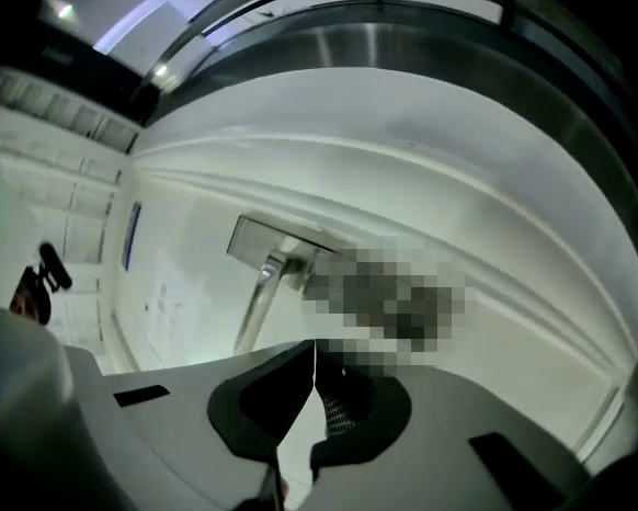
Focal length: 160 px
### The spot at pixel [451, 264] closer than the spot at pixel [259, 246]? (Y/N)
Y.

### Please give distance of the spot at pixel [259, 246] from the handle at [261, 298]. Reply in plain English.
About 10.2 centimeters apart.

### the depth at the handle at [261, 298]? Reply in plain English.
16.4 centimeters or so.

### does the spot at pixel [261, 173] sit further than 30 centimeters away from the lens
(Y/N)
N.

### The spot at pixel [302, 314] is further than the spot at pixel [408, 302] by how much? Reply in plain English.
5.3 centimeters behind.

### Which object, the spot at pixel [408, 172] or the spot at pixel [320, 205], has more distance to the camera? Reply in plain English.
The spot at pixel [320, 205].

